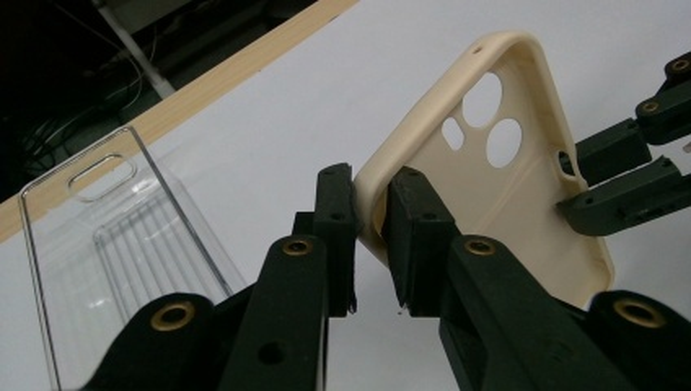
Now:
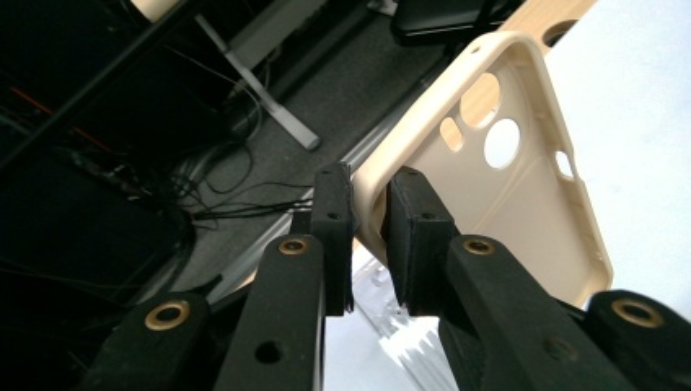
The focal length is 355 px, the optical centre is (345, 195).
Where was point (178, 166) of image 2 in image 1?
[34, 127]
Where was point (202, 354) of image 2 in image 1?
on the gripper
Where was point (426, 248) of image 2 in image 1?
on the gripper
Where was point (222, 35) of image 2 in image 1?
out of view
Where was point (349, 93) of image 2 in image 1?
hidden
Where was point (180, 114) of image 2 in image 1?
[35, 65]
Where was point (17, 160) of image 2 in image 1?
out of view
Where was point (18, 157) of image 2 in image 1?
out of view
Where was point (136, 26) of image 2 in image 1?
out of view
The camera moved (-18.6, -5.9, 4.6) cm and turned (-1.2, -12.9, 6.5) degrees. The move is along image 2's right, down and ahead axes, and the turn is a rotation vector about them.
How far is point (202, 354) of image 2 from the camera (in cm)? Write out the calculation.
In image 1: it moves with the camera, so can't triangulate
Depth by eye ≈ 5.9 cm
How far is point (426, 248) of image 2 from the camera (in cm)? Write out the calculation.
In image 1: it moves with the camera, so can't triangulate
Depth by eye ≈ 8.2 cm
